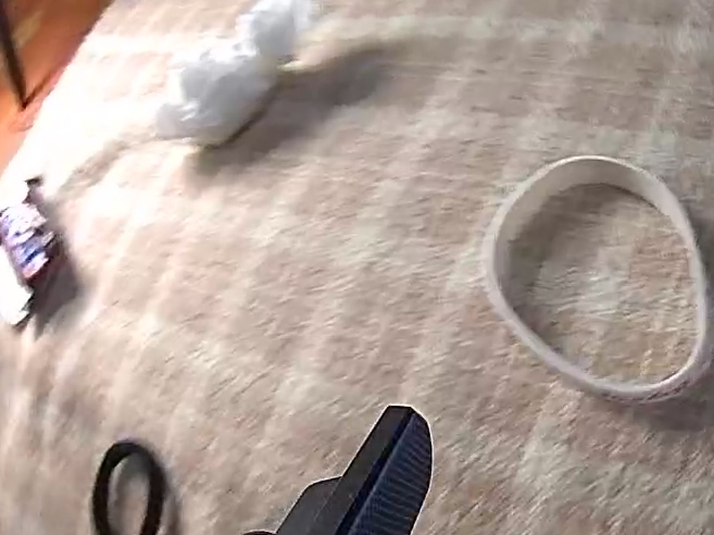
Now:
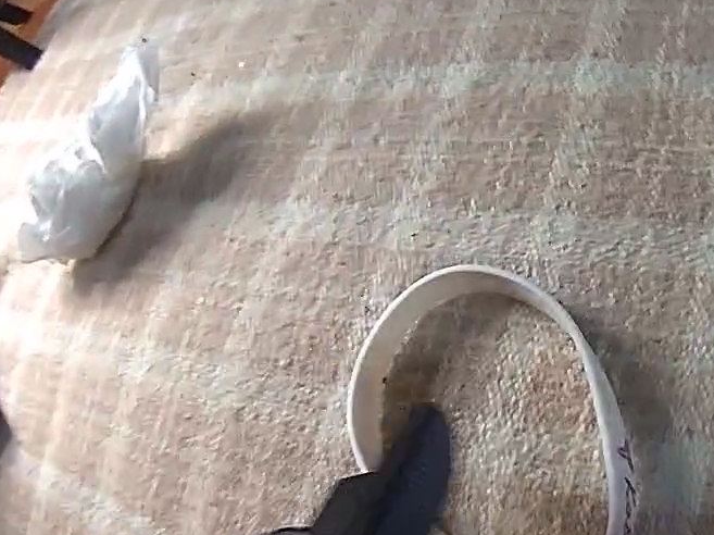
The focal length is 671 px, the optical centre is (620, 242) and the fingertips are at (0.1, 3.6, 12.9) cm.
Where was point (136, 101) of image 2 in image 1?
[297, 11]
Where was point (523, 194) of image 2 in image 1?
[633, 117]
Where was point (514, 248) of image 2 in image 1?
[625, 154]
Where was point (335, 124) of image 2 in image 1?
[472, 55]
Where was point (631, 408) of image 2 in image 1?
[712, 271]
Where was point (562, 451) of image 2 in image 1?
[656, 299]
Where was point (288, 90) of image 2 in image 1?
[428, 26]
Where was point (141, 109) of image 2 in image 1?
[301, 19]
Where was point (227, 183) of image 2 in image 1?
[369, 91]
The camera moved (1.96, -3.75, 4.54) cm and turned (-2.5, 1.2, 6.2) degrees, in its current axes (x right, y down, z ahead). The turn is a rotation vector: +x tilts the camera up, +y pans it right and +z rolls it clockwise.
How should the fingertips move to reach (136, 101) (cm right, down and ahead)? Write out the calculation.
In image 1: (297, 11)
Lens distortion: too large to triangulate
Depth by eye: about 17.1 cm
Right of the camera: about -15.6 cm
Down from the camera: about -4.5 cm
From the fingertips = (right, down, depth) - fingertips = (-15.6, -4.5, 17.1) - (0.1, 3.6, 12.9) = (-15.7, -8.1, 4.2) cm
Is that point where the fingertips would close? no
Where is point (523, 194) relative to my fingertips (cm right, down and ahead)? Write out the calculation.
In image 1: (633, 117)
Lens distortion: small
Corrected for the turn = (633, 117) rotated by (2.5, -1.2, -6.2) degrees = (604, 87)
Parallax in y = 87 - 194 = -107 px
Pixels from centre = 87 - 242 = -155 px
Depth = (focal length * move down - pixels from centre * move ahead) / parallax = (671 * (-3.75) - (-155) * 4.54) / (-107) = (-2516.25 - (-703.7)) / (-107) = -1812.55 / (-107) = 16.9 cm
Right of the camera = (x - centre x) * depth / focal length = (523 - 620) * 16.9 / 671 = -2.4 cm
Down from the camera = (y - centre y) * depth / focal length = (194 - 242) * 16.9 / 671 = -1.2 cm
From the fingertips = (right, down, depth) - fingertips = (-2.4, -1.2, 16.9) - (0.1, 3.6, 12.9) = (-2.5, -4.8, 4.0) cm
Is that point where the fingertips would close? no
